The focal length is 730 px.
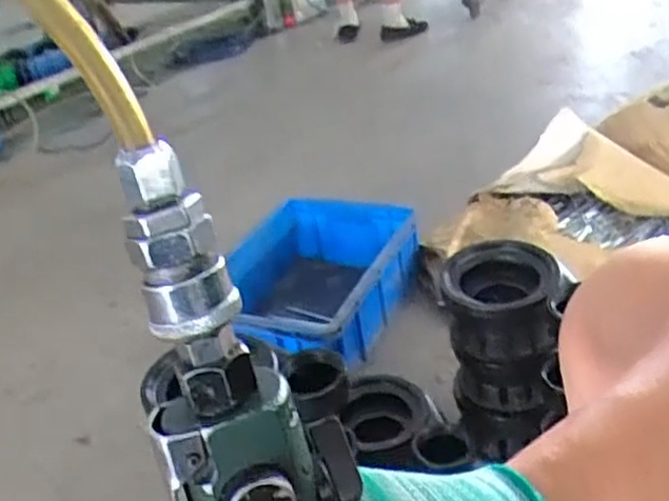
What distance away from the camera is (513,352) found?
0.894 m

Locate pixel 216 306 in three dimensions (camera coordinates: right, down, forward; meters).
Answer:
(-0.031, 0.015, 0.190)

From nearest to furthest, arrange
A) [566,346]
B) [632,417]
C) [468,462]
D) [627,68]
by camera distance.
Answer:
1. [632,417]
2. [566,346]
3. [468,462]
4. [627,68]

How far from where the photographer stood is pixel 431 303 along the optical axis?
4.211 ft

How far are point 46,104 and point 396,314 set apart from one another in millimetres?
1773

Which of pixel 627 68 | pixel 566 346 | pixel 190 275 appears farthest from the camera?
pixel 627 68

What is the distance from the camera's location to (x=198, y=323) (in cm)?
18.8

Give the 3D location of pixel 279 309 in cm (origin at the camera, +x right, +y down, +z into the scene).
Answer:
(-9.5, 10.3, 126.7)

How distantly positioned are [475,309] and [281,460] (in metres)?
0.650

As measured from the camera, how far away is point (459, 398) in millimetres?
992

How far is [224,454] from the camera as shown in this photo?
19.6cm

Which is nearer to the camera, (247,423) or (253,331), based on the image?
(247,423)

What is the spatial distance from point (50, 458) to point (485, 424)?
0.638 m

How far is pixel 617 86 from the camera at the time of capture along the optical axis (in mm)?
2103

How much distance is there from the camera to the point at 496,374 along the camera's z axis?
0.907 meters

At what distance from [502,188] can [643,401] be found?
43.36 inches

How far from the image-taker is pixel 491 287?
3.017 feet

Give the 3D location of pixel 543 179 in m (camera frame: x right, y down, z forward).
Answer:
(0.396, -0.135, 1.365)

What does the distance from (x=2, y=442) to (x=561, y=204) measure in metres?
1.020

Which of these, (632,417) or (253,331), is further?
(253,331)

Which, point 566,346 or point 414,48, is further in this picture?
point 414,48

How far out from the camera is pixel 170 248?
18.2 cm

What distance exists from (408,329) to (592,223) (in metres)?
0.391
